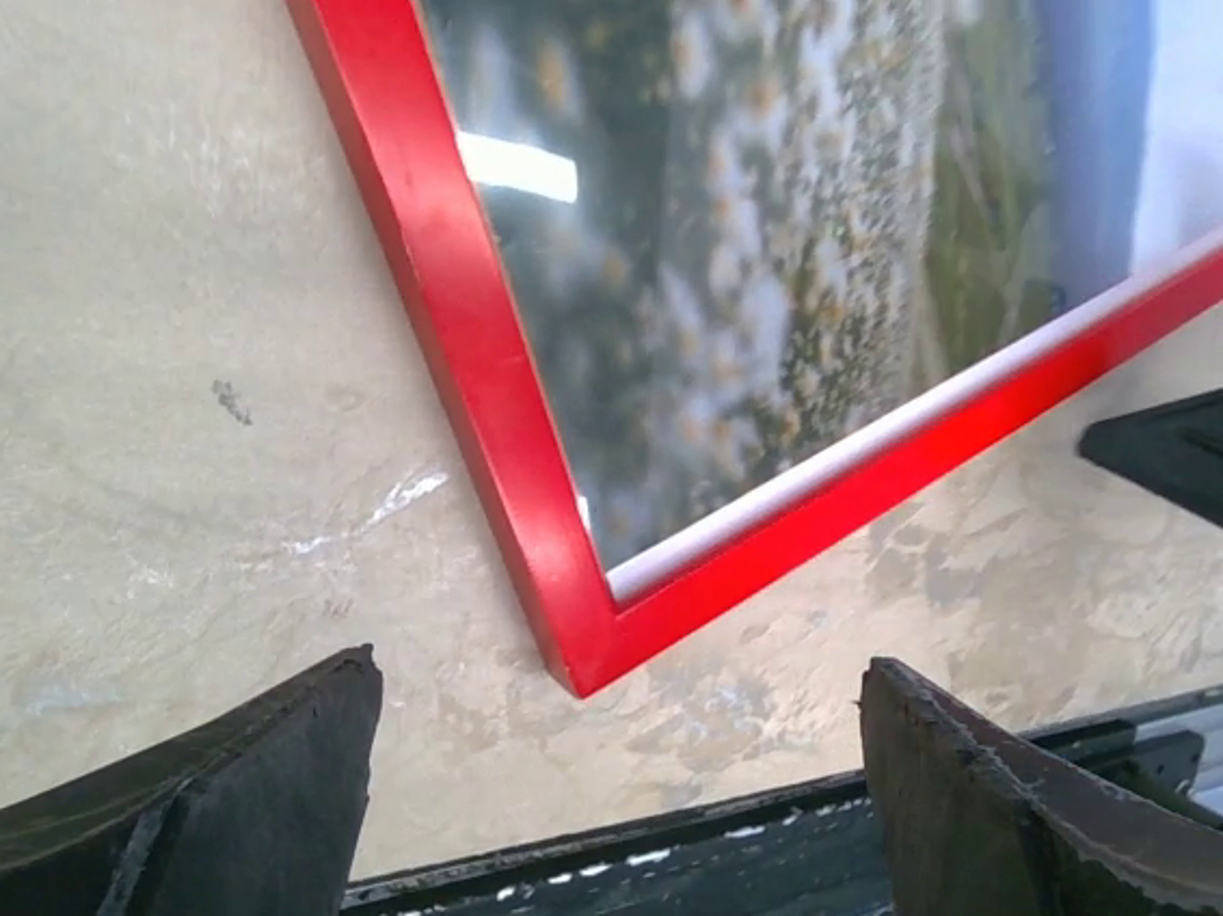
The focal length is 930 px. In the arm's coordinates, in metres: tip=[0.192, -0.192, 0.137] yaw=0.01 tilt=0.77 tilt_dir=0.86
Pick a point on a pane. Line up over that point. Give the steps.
Pane: pixel (820, 186)
Going straight down, the gripper lands at: (389, 501)
Gap right in the image ≈ 0.137 m
Gap up in the image ≈ 0.084 m
Image right, in the arm's axes = (cos(yaw), sin(yaw)) = (cos(0.01), sin(0.01)) = (1.000, 0.010)
Image up, in the arm's axes = (-sin(yaw), cos(yaw)) = (-0.010, 1.000)
Move = gap right * image right + gap up * image up = 0.137 * (1.000, 0.010) + 0.084 * (-0.010, 1.000) = (0.136, 0.085) m
New position = tip + move = (0.192, -0.192) + (0.136, 0.085) = (0.328, -0.107) m
Distance to move = sqrt(0.136^2 + 0.085^2) = 0.160 m
Lined up before moving (within 0.02 m)? 0.160 >= 0.02, so no
